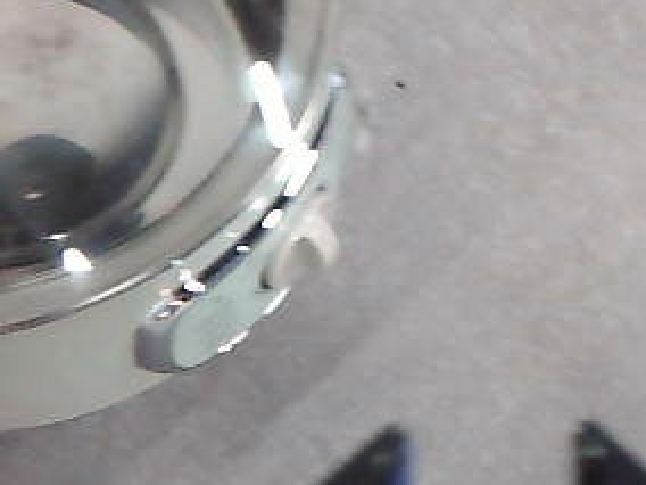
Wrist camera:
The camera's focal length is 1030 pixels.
Is the spot at pixel (431, 392) nearer the camera than the pot at (87, 365) is?
[A] Yes [B] No
=> B
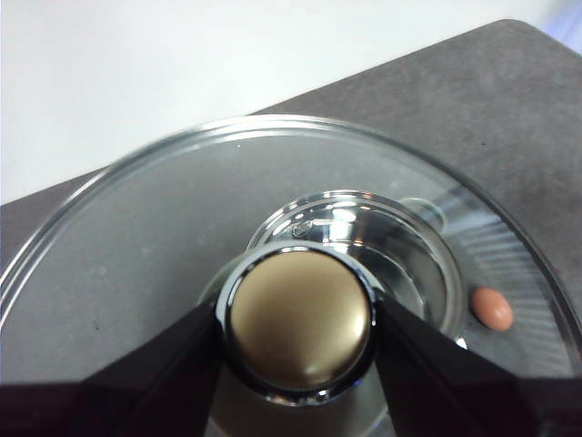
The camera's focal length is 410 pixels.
Is the pot at (400, 247) nearer the camera than the spot at pixel (293, 243) is?
[A] Yes [B] No
=> B
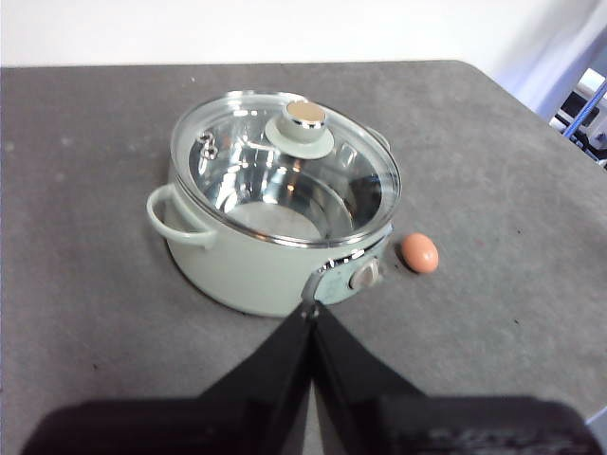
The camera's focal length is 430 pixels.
Is the pot at (256, 256) nearer the camera than the spot at pixel (119, 19) is?
[A] No [B] Yes
=> B
